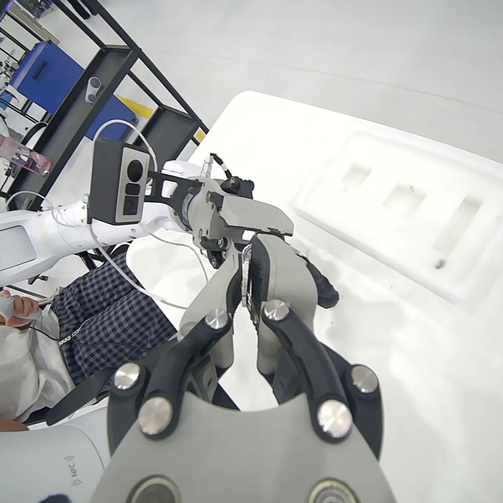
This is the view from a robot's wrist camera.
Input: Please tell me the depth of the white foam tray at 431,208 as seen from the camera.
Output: About 36 centimeters
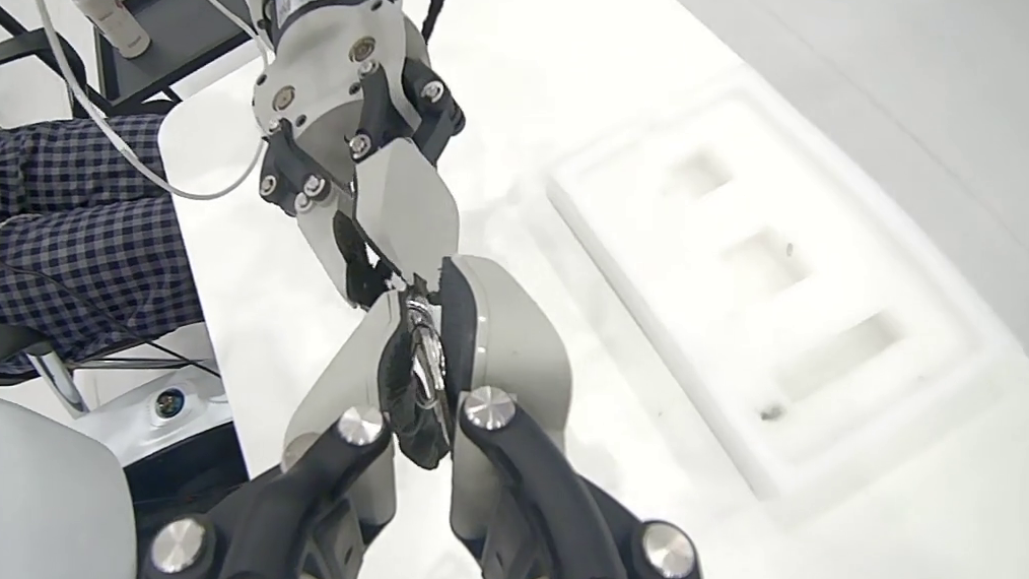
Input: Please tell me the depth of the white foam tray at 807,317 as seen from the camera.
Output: About 35 centimeters
